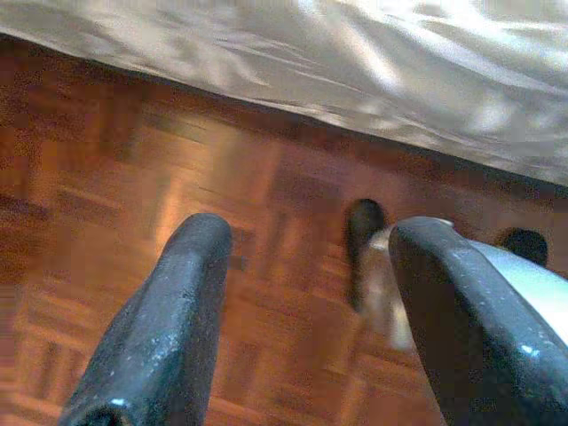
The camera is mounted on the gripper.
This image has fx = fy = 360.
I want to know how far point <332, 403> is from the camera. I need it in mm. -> 675 millimeters
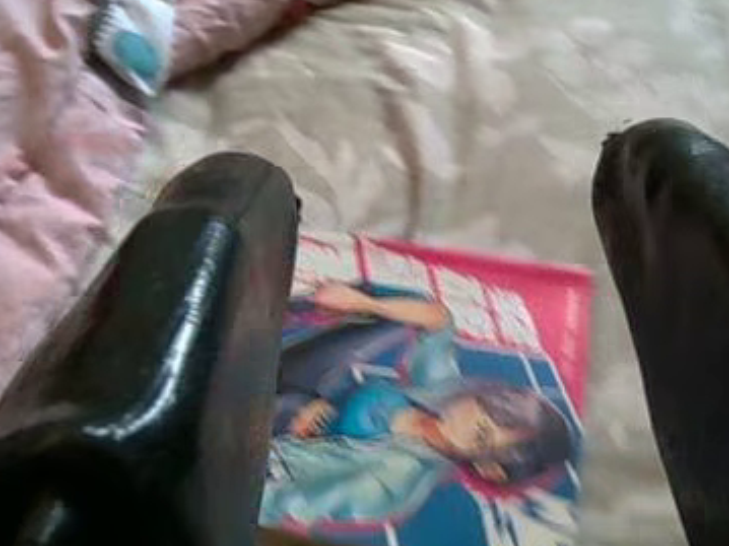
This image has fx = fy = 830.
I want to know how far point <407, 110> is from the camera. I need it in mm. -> 468 millimeters
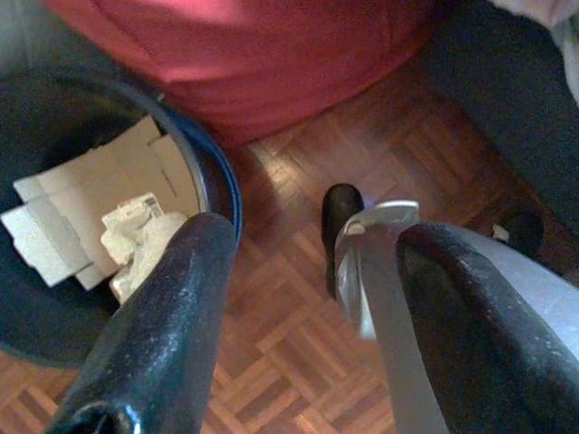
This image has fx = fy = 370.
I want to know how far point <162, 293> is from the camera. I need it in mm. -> 64 millimeters
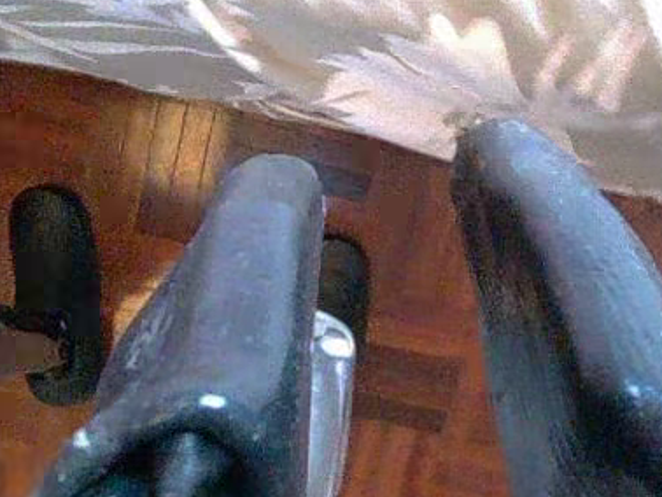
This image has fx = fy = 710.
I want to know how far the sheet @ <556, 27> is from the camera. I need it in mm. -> 233 millimeters
